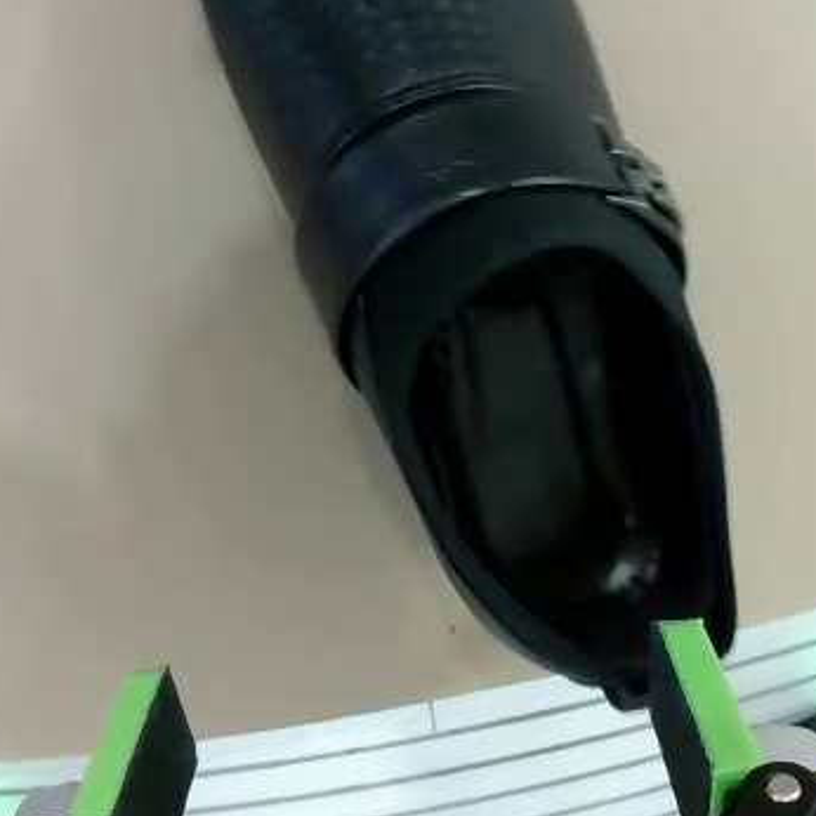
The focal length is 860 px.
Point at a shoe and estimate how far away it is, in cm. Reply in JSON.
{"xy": [435, 196], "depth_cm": 14.1}
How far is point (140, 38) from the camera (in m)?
0.204
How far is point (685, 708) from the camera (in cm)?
11.7
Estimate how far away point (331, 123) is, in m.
0.155
